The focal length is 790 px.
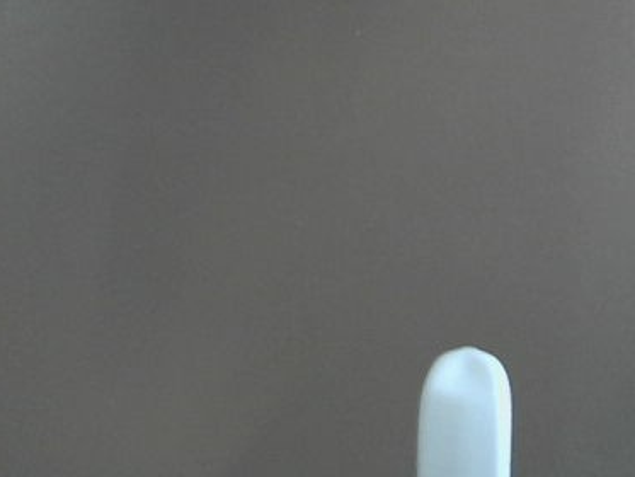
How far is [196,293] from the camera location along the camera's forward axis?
0.270 metres

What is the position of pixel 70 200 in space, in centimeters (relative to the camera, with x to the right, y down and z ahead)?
(-8.7, -1.4, 28.9)

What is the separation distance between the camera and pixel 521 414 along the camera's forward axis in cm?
23.8

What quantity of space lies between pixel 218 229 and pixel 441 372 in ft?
0.451

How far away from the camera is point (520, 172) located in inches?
9.98

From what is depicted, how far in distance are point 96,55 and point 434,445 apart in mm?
213

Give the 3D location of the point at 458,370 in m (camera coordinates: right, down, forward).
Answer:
(0.027, 0.025, 0.150)

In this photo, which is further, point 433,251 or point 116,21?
point 116,21

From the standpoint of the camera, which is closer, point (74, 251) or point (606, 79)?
point (606, 79)

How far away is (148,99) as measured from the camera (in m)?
0.291

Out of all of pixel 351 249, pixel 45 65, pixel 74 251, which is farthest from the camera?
pixel 45 65

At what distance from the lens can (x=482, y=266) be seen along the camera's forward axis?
0.820 ft

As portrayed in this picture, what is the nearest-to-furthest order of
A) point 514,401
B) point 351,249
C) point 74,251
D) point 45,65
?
point 514,401
point 351,249
point 74,251
point 45,65

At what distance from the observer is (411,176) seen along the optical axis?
26.2cm

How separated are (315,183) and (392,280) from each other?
0.043 meters

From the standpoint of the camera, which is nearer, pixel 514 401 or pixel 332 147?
pixel 514 401

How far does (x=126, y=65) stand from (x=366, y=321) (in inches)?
5.20

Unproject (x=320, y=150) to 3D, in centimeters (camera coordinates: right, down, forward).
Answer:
(0.1, -3.0, 27.1)

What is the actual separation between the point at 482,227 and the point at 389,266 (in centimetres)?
3.3

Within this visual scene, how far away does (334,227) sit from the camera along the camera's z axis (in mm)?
264

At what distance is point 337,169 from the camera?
0.268m

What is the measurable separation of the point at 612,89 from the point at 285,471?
0.531ft

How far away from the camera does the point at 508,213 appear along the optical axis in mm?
252
